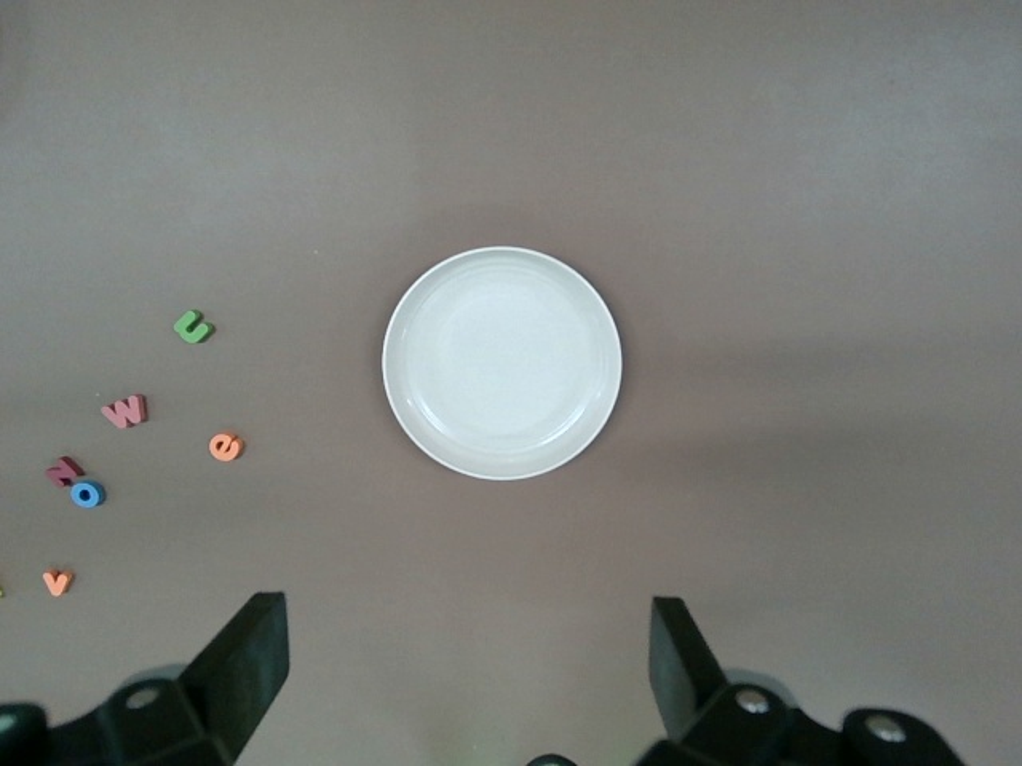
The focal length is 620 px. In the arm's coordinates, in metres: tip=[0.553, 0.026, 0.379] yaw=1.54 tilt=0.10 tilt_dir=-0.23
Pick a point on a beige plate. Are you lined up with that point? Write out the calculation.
Beige plate: at (502, 361)
Going straight down, the gripper lands at: (506, 361)
Offset right in the image ≈ -0.004 m
Offset up in the image ≈ 0.000 m
Image right, in the arm's axes = (cos(yaw), sin(yaw)) = (cos(1.54), sin(1.54)) = (0.031, 1.000)
Image up, in the arm's axes = (-sin(yaw), cos(yaw)) = (-1.000, 0.031)
Move = offset right * image right + offset up * image up = -0.004 * (0.031, 1.000) + 0.000 * (-1.000, 0.031) = (0.000, -0.004) m
Target = tip + move = (0.553, 0.026) + (0.000, -0.004) = (0.553, 0.022) m
Distance to move = sqrt(0.000^2 + (-0.004)^2) = 0.004 m
Lined up (within 0.02 m)? 0.004 < 0.02, so yes
